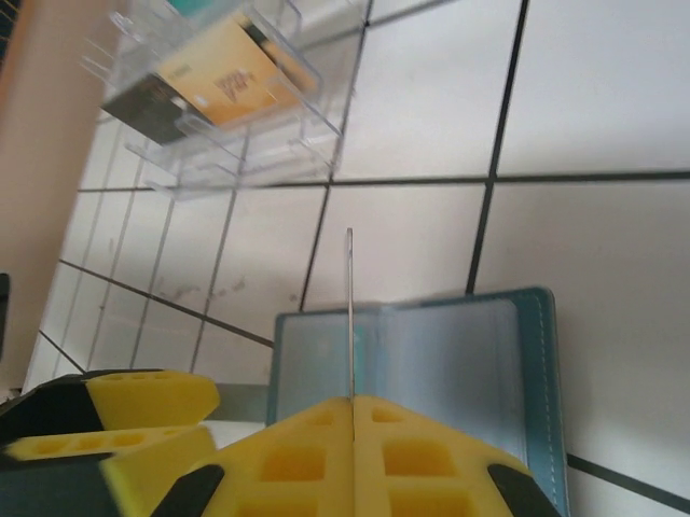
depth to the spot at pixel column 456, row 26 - 21.2 centimetres
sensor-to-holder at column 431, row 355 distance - 16.7 centimetres
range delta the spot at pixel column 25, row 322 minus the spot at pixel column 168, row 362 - 26.4 centimetres
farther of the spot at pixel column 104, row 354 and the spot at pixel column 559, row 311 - The spot at pixel column 104, row 354
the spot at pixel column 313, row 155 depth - 26.4 centimetres
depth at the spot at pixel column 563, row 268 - 15.6 centimetres
